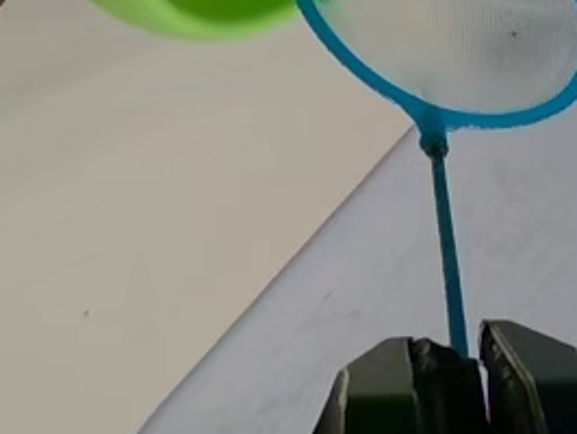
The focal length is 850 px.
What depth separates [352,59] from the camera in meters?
0.172

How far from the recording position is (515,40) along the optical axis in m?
0.181

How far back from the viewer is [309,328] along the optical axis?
0.661 meters

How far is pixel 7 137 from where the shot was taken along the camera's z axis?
1.010 ft

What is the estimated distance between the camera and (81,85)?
314 millimetres

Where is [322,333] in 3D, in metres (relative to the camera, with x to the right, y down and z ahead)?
(0.027, 0.090, 0.657)

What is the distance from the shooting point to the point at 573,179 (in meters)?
0.594

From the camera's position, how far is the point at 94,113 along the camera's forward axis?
33.4cm

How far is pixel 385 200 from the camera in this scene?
2.013 ft

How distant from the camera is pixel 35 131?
0.316 meters

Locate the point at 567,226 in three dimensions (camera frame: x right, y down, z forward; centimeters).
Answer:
(19.9, 0.7, 59.1)

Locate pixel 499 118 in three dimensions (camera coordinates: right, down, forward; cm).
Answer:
(4.4, -2.1, 17.6)
